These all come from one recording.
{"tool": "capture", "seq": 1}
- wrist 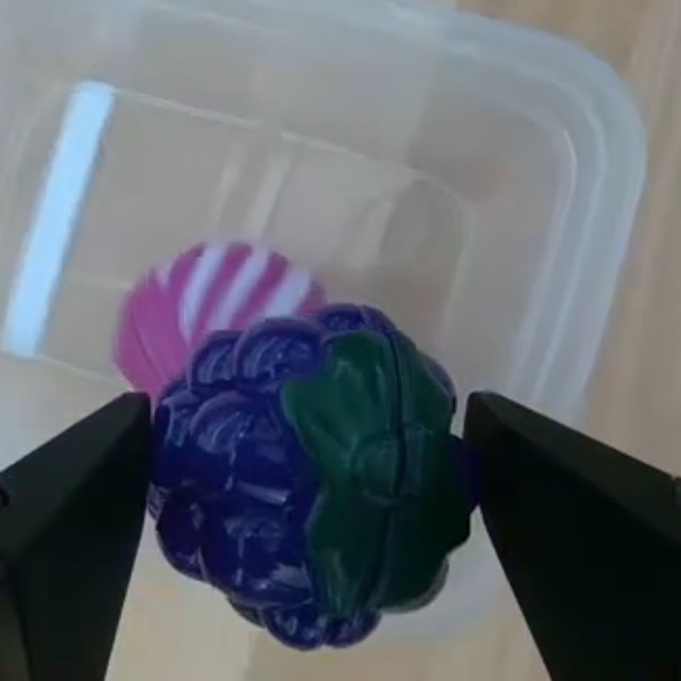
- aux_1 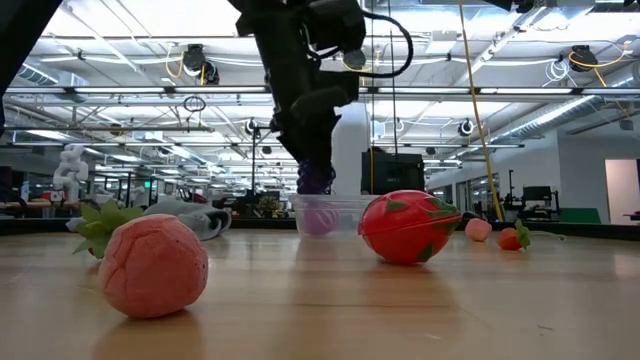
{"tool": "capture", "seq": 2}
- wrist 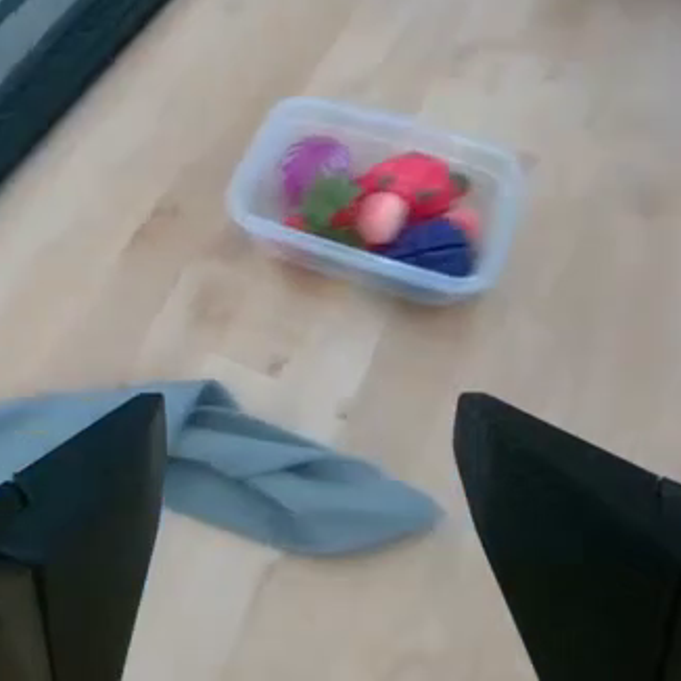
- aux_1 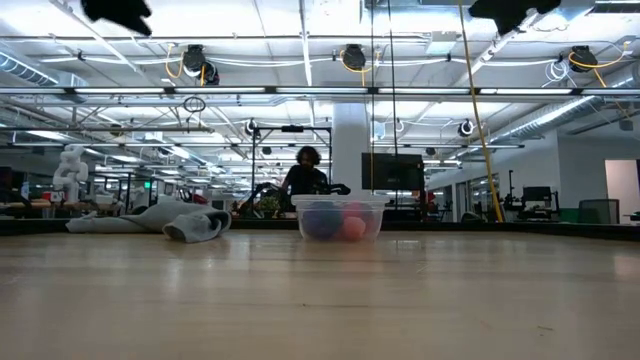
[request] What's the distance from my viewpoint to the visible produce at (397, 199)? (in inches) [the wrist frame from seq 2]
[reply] 16.9 in
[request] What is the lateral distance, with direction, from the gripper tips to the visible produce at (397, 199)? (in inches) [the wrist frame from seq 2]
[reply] 3.2 in right
